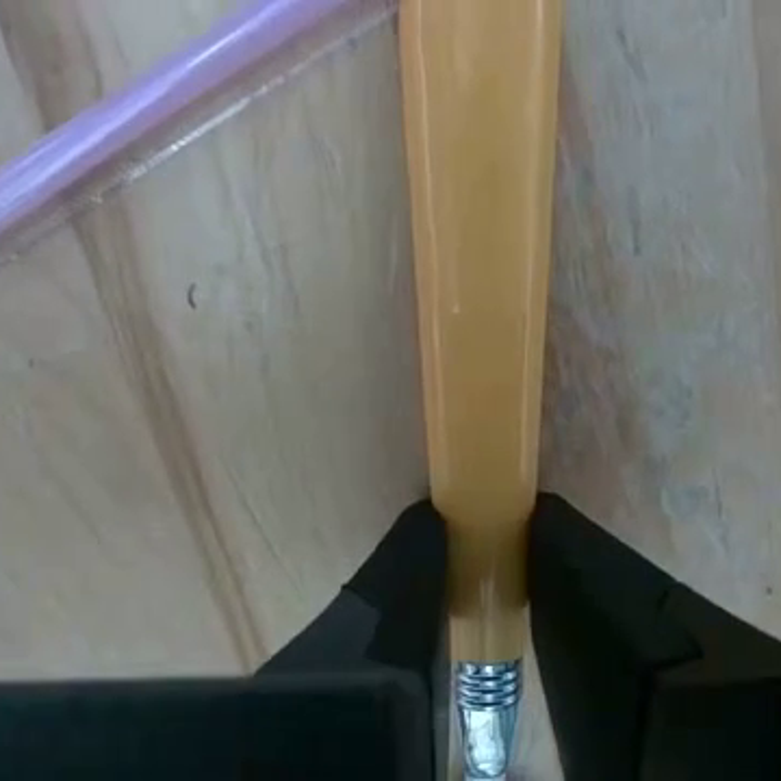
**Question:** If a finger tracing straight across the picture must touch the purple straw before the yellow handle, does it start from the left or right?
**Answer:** Left.

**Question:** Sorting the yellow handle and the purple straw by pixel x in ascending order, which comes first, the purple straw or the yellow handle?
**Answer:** The purple straw.

